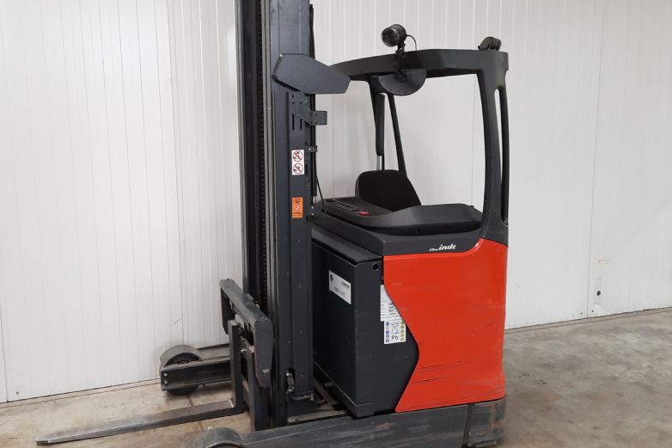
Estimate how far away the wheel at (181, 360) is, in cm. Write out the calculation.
Edge pixels: (180, 344), (180, 396)
Real size ≈ 34.0 cm
Size in the image = 396 - 344 = 52 px
Focal length ≈ 610 px
Depth = focal length * real size / size in the image = 610 * 34.0 / 52 = 398.8 cm
